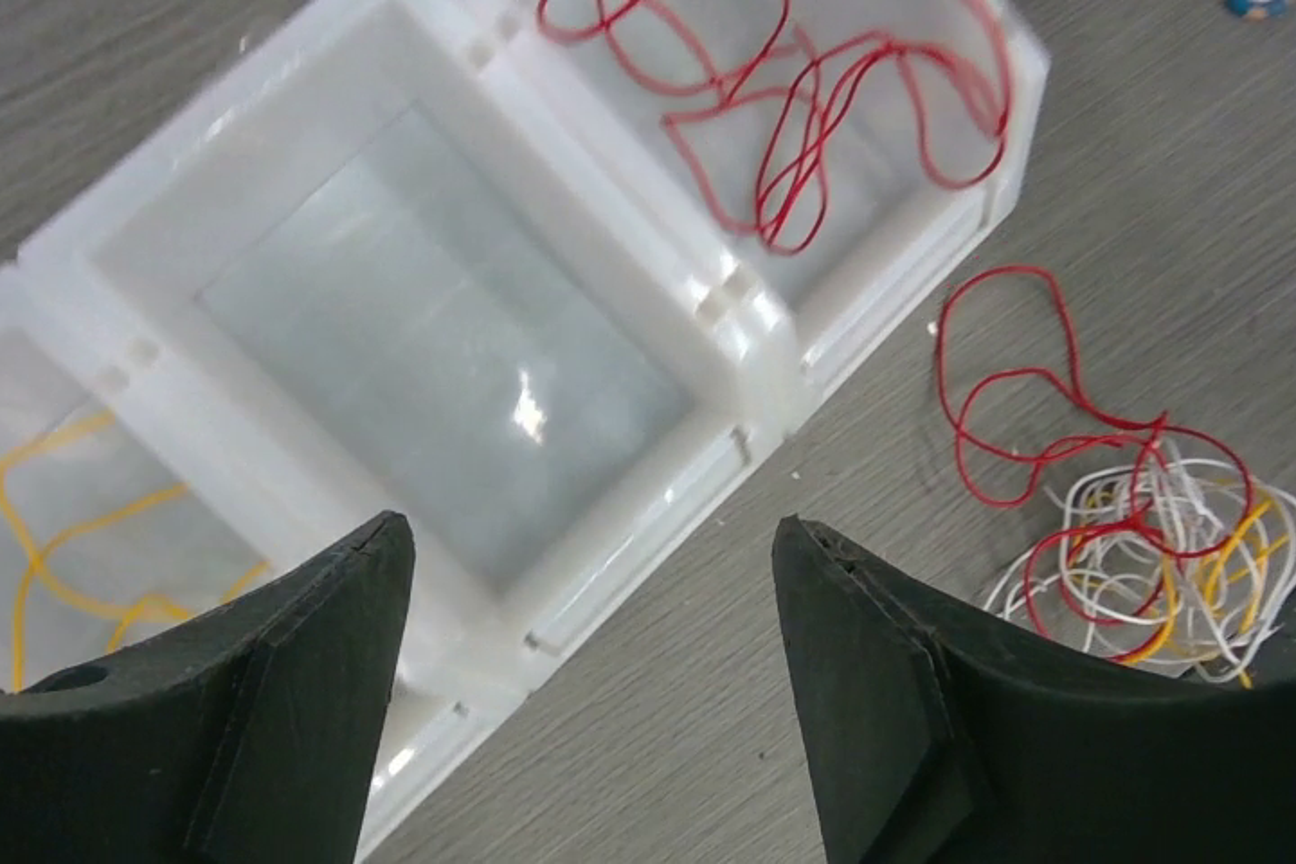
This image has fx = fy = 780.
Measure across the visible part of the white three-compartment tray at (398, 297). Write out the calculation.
Physical span ~ 18.1 cm
Edge pixels: (192, 103), (648, 574)
Span in the image = sqrt((648 - 192)**2 + (574 - 103)**2) = 656 px
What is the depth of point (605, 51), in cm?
27.8
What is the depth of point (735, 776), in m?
0.302
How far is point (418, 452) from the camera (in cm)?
27.4
